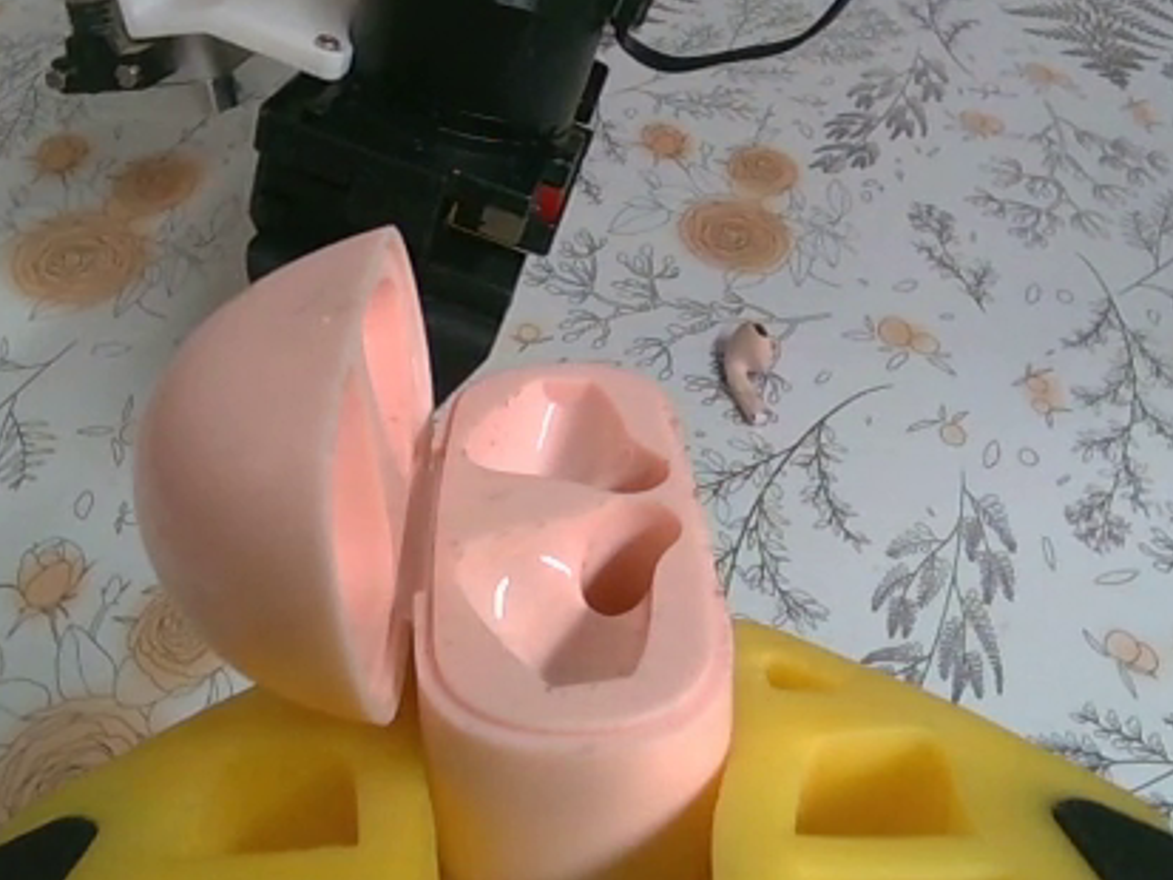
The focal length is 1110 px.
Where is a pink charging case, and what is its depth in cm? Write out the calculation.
Position in the image: (506, 549)
Edges: (227, 305), (711, 800)
Span in the image = sqrt((711 - 227)**2 + (800 - 305)**2) = 692 px
Actual span ~ 4.4 cm
Distance from the camera = focal length * actual span / span in the image = 1110 * 4.4 / 692 = 7.1 cm
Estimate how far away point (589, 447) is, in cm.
9.7
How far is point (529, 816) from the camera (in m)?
0.06
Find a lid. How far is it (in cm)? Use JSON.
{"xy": [288, 418], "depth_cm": 6.4}
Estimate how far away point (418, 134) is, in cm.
24.1
